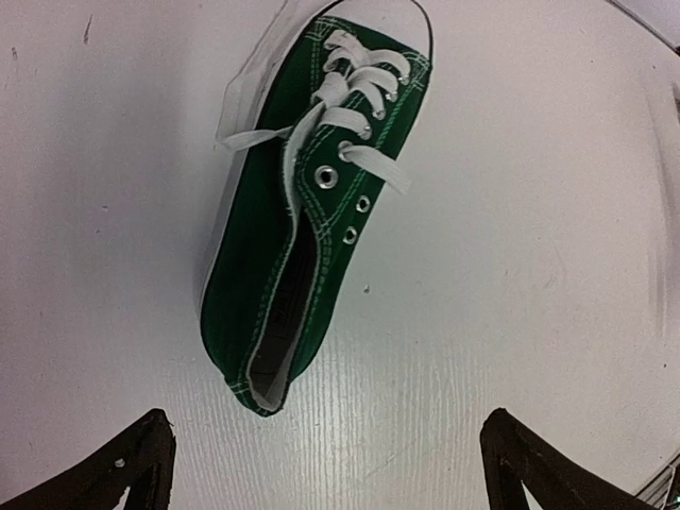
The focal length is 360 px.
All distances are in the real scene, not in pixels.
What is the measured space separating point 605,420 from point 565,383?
0.325 ft

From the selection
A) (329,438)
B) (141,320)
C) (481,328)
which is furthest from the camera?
(481,328)

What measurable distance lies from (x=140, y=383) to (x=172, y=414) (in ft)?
0.09

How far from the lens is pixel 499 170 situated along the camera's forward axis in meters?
0.25

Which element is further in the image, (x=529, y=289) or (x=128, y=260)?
(x=529, y=289)

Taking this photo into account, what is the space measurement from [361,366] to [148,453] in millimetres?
153

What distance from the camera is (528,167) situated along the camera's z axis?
255 millimetres

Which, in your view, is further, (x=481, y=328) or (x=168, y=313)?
(x=481, y=328)

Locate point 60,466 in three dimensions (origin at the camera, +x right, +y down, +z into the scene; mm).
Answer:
(-179, 144, 161)

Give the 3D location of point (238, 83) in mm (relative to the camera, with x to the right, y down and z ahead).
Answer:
(-58, -104, 207)

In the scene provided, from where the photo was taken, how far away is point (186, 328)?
0.626 ft

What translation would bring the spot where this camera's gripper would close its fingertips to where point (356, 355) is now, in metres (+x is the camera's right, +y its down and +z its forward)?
(0.015, 0.013, 0.119)

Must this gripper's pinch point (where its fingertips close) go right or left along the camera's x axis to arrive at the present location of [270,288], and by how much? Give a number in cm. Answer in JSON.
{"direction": "left", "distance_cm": 2.8}

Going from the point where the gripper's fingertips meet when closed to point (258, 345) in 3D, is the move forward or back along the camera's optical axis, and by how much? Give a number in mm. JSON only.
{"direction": "forward", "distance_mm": 71}

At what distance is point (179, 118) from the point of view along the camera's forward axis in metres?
0.20

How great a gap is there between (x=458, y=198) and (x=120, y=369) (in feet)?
0.79

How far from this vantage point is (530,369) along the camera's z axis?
9.59 inches

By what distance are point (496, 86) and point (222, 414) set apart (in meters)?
0.31

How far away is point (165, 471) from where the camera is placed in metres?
0.08

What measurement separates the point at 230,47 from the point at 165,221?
0.397 feet

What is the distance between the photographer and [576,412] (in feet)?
0.84

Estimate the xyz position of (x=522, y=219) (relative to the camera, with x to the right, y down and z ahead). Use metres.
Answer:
(0.145, -0.022, 0.249)

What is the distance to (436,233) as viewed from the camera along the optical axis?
0.23m

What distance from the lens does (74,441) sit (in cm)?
16.7

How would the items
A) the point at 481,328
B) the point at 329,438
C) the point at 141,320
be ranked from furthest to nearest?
the point at 481,328, the point at 329,438, the point at 141,320

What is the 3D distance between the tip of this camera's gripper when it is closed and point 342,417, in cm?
12.6
